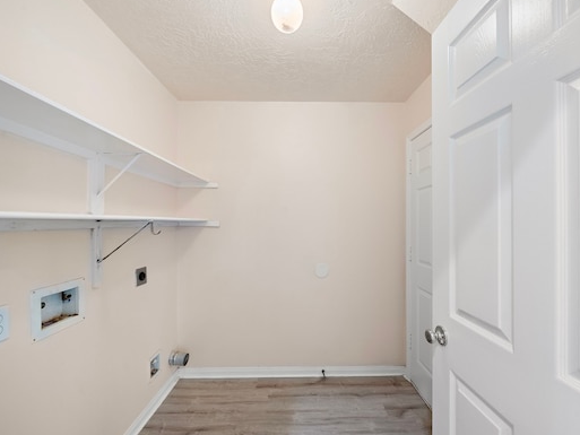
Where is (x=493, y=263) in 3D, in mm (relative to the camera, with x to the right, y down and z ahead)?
(533, 120, 700)

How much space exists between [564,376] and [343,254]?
5.93ft

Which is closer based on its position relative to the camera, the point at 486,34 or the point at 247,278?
the point at 486,34

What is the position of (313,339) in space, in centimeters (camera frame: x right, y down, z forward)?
(20, 101, 231)

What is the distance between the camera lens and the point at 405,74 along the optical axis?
188cm

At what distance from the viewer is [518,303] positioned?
620 mm

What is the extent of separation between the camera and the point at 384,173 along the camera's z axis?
2.31m

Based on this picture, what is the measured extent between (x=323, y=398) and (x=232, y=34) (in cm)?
243

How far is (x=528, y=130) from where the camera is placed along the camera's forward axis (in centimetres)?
59

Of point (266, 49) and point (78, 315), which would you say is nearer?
point (78, 315)

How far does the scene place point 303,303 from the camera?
2322 mm

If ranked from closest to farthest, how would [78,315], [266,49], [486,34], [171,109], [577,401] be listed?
[577,401]
[486,34]
[78,315]
[266,49]
[171,109]

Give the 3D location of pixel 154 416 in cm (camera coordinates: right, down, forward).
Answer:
(-89, 131, 189)

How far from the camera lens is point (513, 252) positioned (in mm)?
637

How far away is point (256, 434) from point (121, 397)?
0.81 meters

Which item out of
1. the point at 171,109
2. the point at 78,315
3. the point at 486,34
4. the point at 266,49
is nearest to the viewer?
the point at 486,34

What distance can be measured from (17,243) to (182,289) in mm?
1377

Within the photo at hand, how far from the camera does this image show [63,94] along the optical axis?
1.23 m

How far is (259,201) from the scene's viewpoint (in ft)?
7.68

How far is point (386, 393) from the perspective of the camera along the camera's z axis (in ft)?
6.69

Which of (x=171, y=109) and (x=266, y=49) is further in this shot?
(x=171, y=109)

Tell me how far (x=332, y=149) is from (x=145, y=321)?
6.15 feet

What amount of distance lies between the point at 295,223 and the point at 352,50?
1.30 metres
